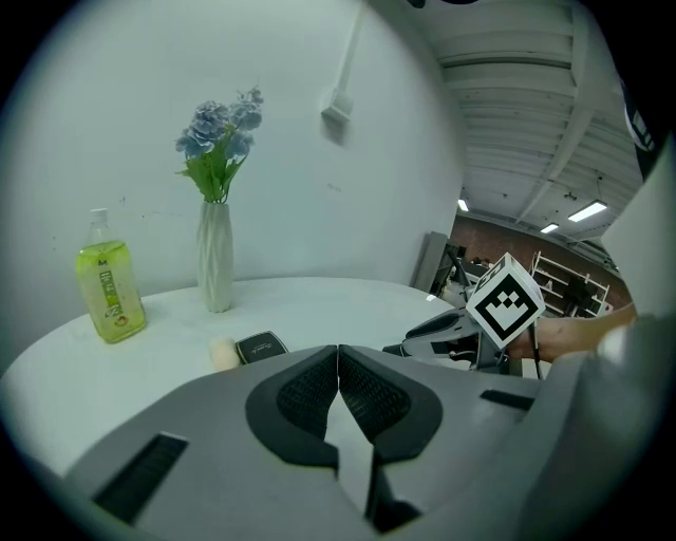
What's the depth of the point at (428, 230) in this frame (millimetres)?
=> 1182
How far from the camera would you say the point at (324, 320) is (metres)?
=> 0.344
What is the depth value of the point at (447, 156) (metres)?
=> 1.054
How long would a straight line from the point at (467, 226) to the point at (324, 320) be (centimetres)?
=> 568.7
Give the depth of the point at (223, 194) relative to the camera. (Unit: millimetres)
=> 221
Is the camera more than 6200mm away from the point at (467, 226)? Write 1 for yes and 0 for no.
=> 0
